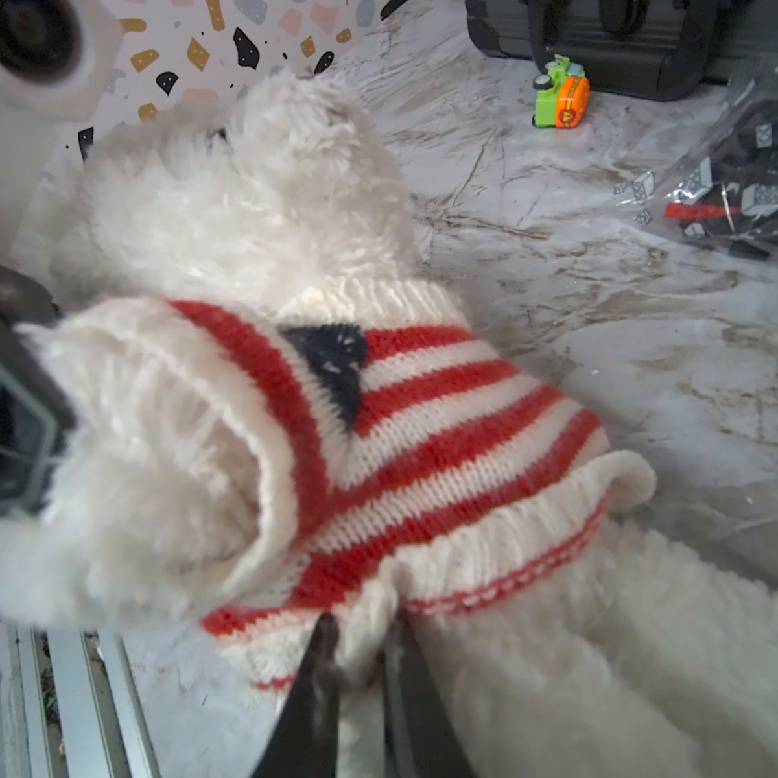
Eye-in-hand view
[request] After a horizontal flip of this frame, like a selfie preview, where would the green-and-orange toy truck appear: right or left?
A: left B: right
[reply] A
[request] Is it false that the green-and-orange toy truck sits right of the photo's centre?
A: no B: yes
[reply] A
